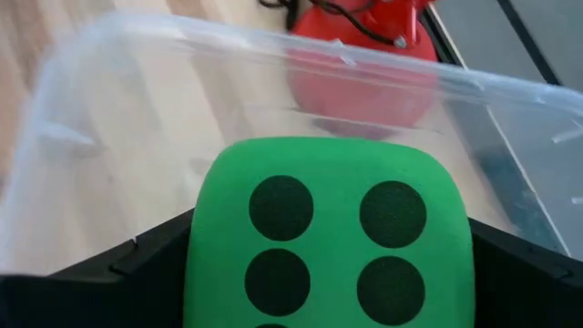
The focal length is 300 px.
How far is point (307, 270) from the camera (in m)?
0.069
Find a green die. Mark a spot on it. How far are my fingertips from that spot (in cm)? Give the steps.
Where the fingertips would meet: pixel (320, 215), depth ≈ 10.9 cm
Green die: pixel (331, 237), depth ≈ 7.0 cm
Ahead = object depth − fingertip depth = 7.0 − 10.9 = -3.9 cm
Right of the fingertips ≈ -0.1 cm
Down from the fingertips ≈ -0.2 cm
Total distance = √(ahead² + right² + down²) = √((-3.9)² + (-0.1)² + (-0.2)²) = 3.9 cm
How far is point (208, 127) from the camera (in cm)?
26.0
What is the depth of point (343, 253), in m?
0.069
